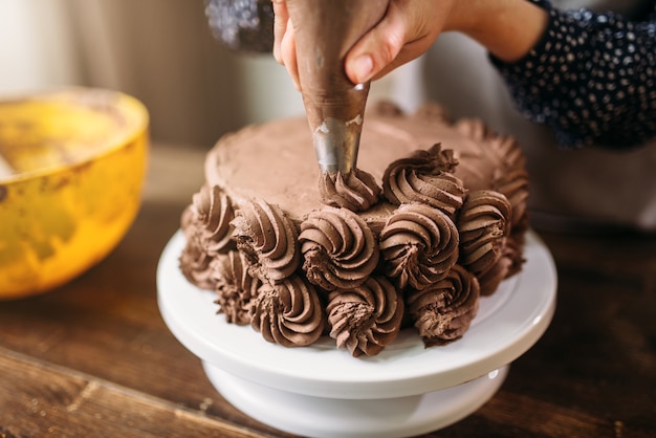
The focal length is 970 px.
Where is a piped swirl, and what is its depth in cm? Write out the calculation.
Position in the image: (418, 245)
Edge pixels: (411, 286), (427, 205)
Size in the image = √((427 − 411)² + (286 − 205)²) = 83 px
Physical size ≈ 4.9 cm
Depth = focal length × physical size / size in the image = 970 × 4.9 / 83 = 57.3 cm
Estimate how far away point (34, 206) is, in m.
0.702
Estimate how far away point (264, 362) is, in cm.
58.2
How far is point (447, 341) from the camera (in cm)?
59.2
